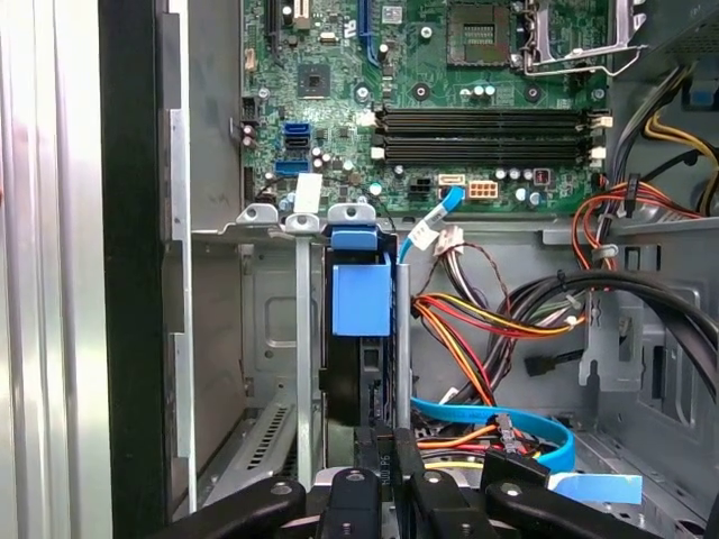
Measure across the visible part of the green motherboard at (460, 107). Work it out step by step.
Actual size ≈ 24.1 cm
Edges: (242, 107), (603, 107)
Size in the image = 603 - 242 = 361 px
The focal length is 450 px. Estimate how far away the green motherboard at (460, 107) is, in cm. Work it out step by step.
Depth = focal length × actual size / size in the image = 450 × 24.1 / 361 = 30.0 cm
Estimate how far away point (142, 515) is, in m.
0.151
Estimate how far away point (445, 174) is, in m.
0.291
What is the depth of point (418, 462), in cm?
12.4
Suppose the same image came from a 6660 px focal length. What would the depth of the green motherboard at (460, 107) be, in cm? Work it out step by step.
Depth = focal length × actual size / size in the image = 6660 × 24.1 / 361 = 444.6 cm
